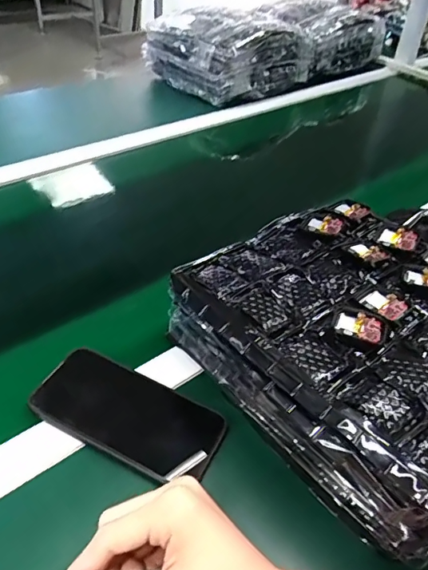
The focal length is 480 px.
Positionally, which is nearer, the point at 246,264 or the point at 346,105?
the point at 246,264

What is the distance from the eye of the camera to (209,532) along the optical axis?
286 mm

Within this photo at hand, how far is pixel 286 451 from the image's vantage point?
1.306 feet

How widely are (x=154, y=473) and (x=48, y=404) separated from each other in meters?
0.11

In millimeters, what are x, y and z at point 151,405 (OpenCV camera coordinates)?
(-55, 105, 422)

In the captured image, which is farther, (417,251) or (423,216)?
(423,216)

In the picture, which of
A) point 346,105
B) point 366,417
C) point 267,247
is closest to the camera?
point 366,417

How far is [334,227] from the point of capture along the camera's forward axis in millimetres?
502

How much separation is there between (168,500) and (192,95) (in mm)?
956

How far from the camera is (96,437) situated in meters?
0.40

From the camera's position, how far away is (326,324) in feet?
1.28

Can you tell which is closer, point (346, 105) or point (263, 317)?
point (263, 317)

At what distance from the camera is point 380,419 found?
0.32 metres

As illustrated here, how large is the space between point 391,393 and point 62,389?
0.27 meters

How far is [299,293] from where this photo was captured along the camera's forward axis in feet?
1.40

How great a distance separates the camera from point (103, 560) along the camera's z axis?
0.29m

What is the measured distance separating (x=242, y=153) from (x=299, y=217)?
76.4 cm

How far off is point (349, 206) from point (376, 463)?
0.31 m

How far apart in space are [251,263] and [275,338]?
100 millimetres

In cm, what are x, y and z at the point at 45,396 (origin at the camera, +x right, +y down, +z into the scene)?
(-14.4, 9.6, 41.5)

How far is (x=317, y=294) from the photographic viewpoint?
1.408 ft

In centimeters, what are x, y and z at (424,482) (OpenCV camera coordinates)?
(12.9, 12.1, 29.3)

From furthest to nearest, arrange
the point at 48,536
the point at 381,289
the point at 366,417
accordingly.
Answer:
the point at 48,536
the point at 381,289
the point at 366,417
